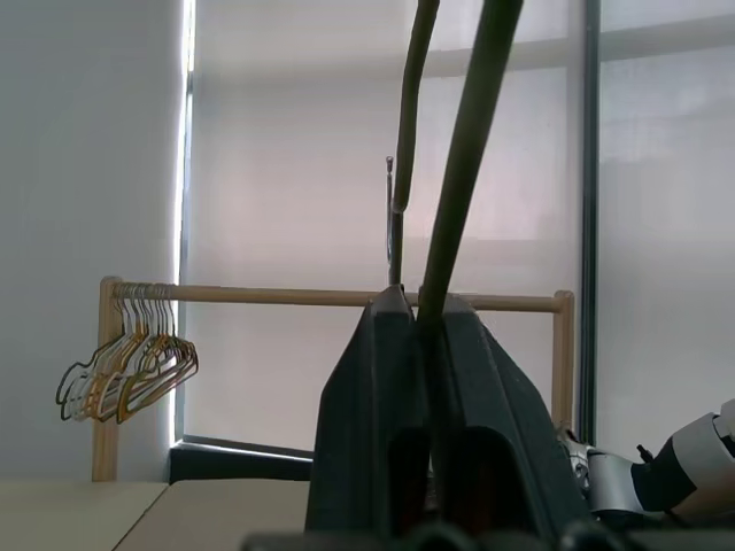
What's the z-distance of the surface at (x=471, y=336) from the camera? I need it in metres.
0.071 metres
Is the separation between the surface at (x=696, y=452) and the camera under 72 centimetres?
yes
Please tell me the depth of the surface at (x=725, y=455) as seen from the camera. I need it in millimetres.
312 millimetres
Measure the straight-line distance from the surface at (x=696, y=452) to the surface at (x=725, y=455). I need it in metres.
0.017 metres
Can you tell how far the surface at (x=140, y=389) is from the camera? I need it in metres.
0.698 metres
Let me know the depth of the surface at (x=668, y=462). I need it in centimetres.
34.0 centimetres
